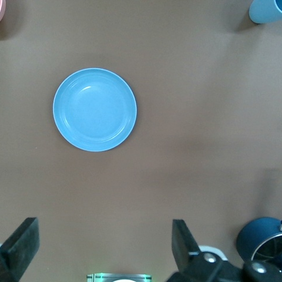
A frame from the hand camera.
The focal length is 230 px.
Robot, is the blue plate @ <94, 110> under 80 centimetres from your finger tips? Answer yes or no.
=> yes
